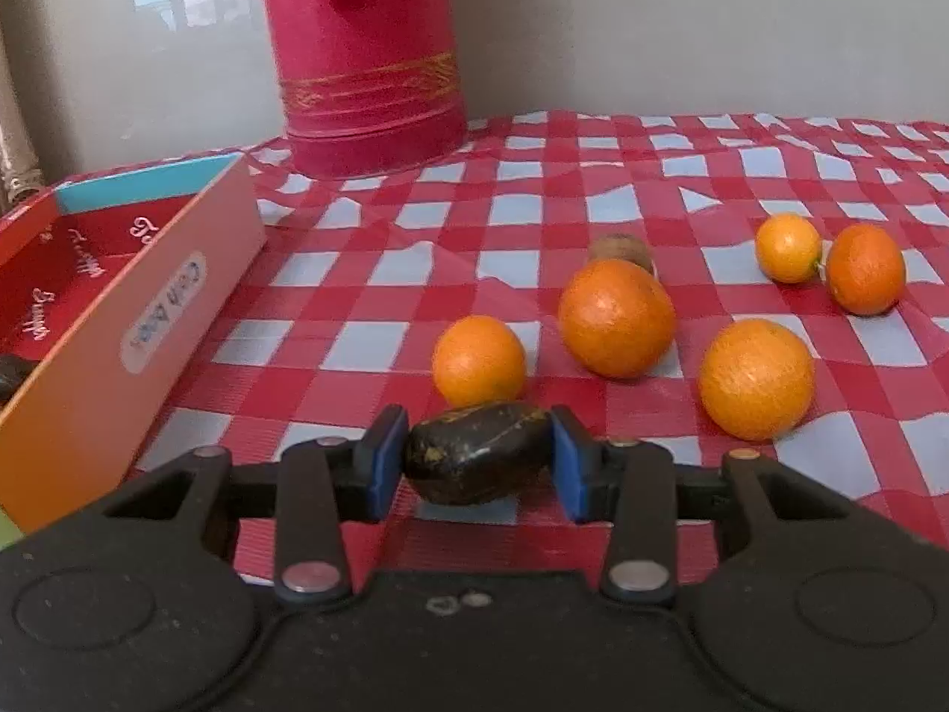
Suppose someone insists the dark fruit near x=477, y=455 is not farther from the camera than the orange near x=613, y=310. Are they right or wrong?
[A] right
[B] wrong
A
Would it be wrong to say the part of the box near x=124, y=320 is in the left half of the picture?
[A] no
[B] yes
A
